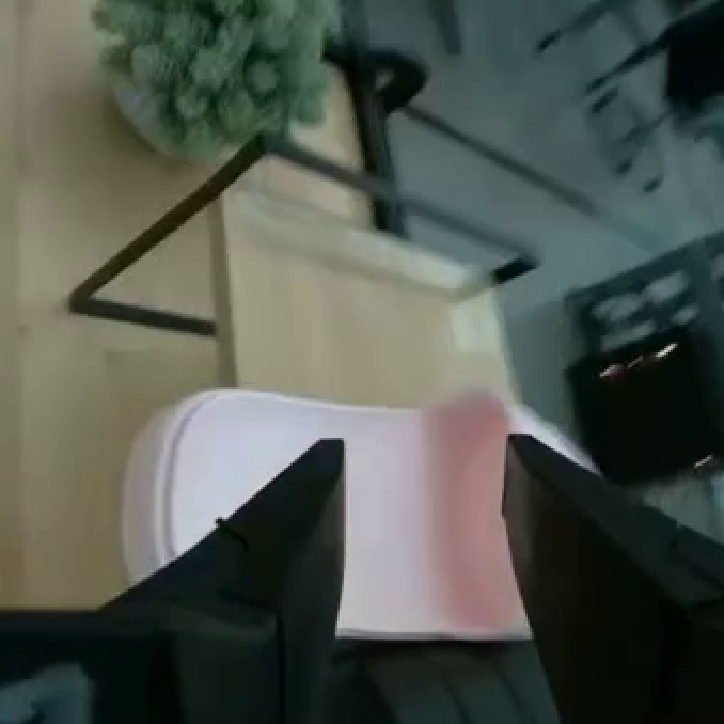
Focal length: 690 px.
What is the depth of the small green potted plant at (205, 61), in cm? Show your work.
Real size ≈ 12.8 cm
Endpoints: (103, 61), (325, 61)
Size in the image = 325 - 103 = 222 px
Distance = focal length * real size / size in the image = 690 * 12.8 / 222 = 39.8 cm
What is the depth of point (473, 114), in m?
2.791
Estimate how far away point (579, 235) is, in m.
3.178
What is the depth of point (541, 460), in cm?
9.3
